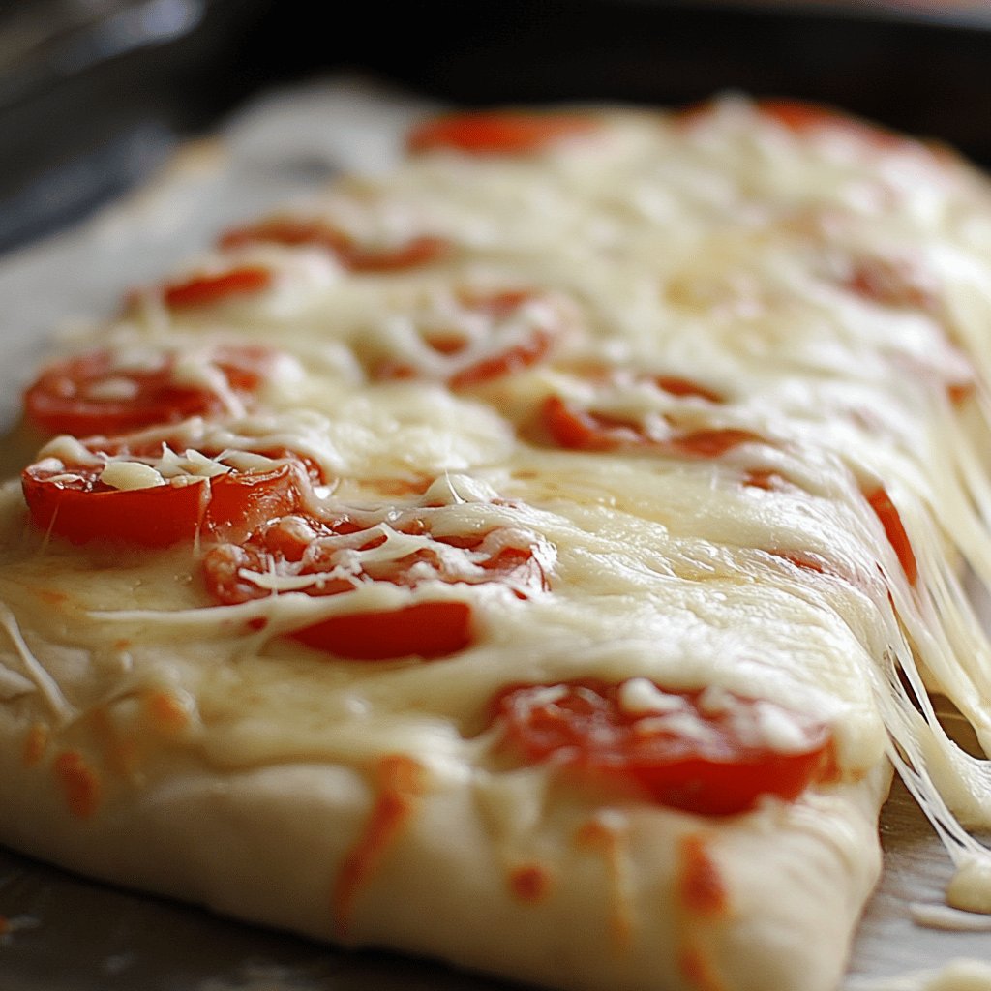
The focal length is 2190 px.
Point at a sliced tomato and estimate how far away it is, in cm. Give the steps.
Position in the image: (352, 573)
Opposite edges: (203, 567), (542, 587)
Apparent size = √((542 - 203)² + (587 - 567)²) = 340 px
True size ≈ 4.4 cm
Distance from the camera = focal length × true size / apparent size = 2190 × 4.4 / 340 = 28.3 cm
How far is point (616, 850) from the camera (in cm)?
25.5
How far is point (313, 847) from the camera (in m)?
0.26
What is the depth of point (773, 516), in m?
0.30
